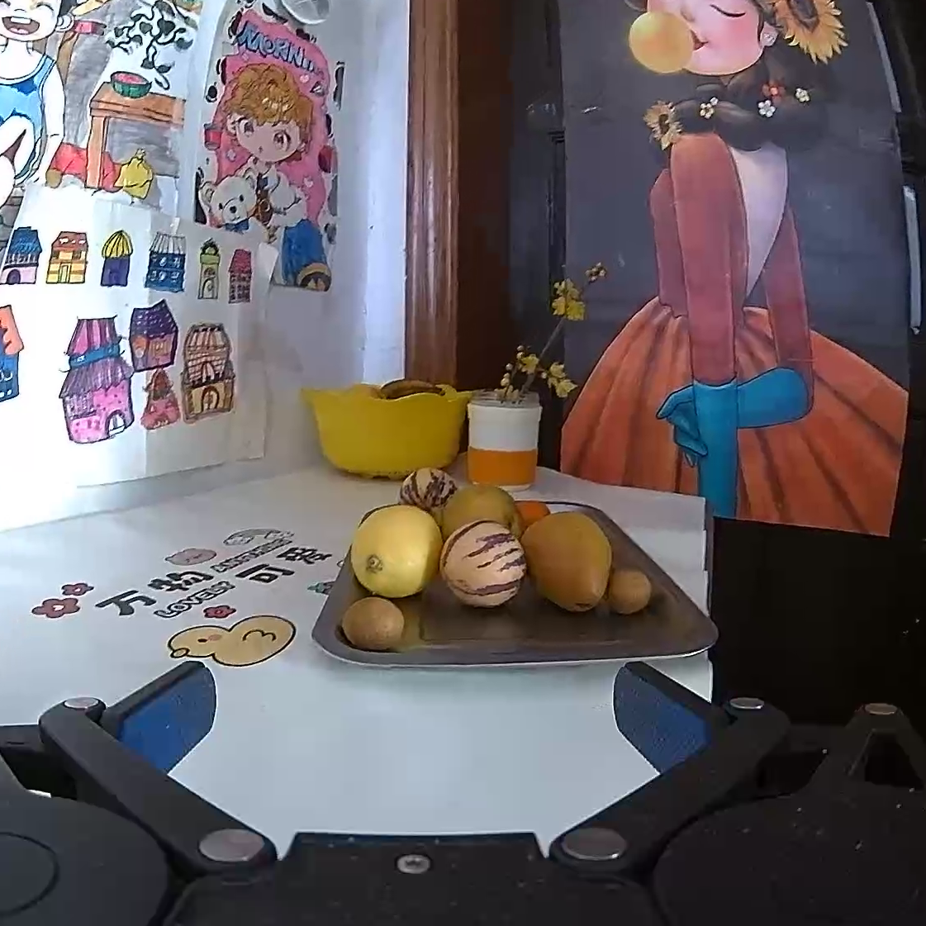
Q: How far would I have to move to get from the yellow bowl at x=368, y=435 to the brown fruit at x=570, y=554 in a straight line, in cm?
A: Roughly 38.3 centimeters
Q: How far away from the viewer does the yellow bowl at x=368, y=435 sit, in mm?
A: Roughly 683 millimeters
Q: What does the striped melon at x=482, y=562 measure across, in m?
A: Roughly 0.046 meters
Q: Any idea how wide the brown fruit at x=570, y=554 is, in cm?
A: Roughly 4.9 centimeters
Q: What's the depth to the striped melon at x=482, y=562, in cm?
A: Roughly 34.2 centimeters
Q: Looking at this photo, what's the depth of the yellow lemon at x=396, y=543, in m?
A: Roughly 0.355 meters
